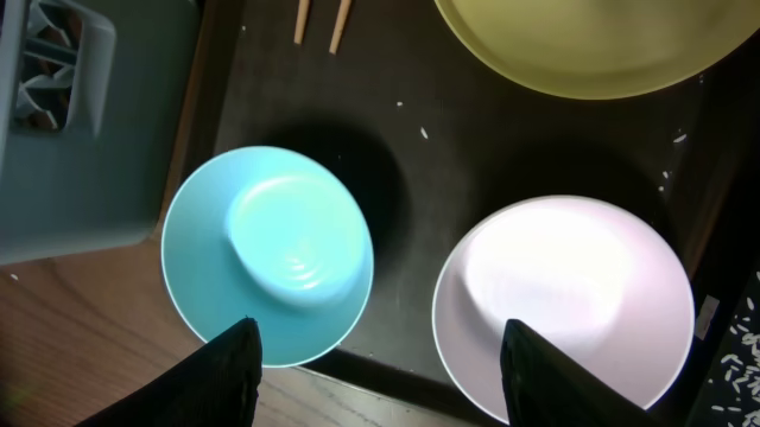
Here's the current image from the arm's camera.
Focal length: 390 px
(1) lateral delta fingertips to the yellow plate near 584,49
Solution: right 4.5 inches
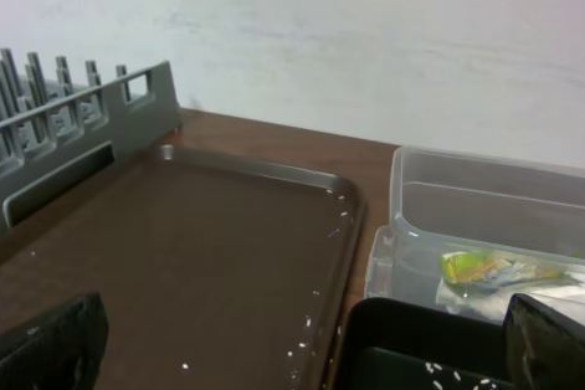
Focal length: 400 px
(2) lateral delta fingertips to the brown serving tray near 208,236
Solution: left 3.6 inches
